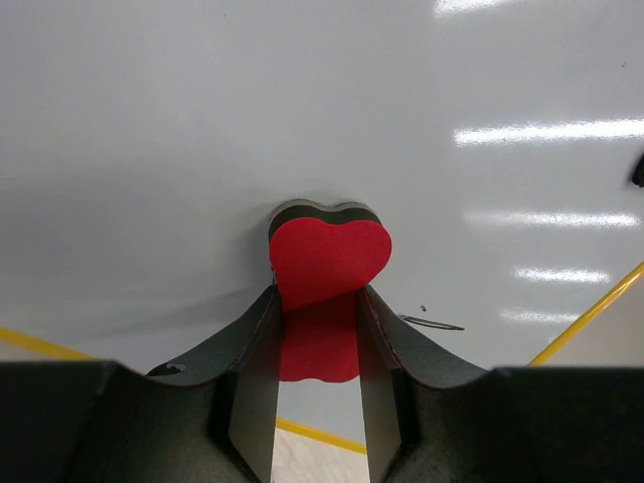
Depth-wise, the spot at column 123, row 328 exceeds the spot at column 121, row 146 by 3.2 cm.
Depth-wise, the spot at column 78, row 348 exceeds the whiteboard located at column 302, row 101 by 2.8 cm.
Measured from the camera, the closer of the spot at column 277, row 228 and the spot at column 65, row 279 is the spot at column 277, row 228.
From the viewpoint of this photo, the spot at column 467, row 172 is 14.7 cm away.
The distance between the lens and the red heart-shaped eraser located at column 330, row 252 is 13.4 cm.
In the real scene, the spot at column 123, row 328 and the whiteboard located at column 302, row 101 are separated by 11.6 cm, point to point.
Measured in 3D, the distance from the red heart-shaped eraser located at column 330, row 252 to the spot at column 65, row 279 is 10.4 cm.
The spot at column 30, row 250 has a depth from the camera of 14.4 cm.
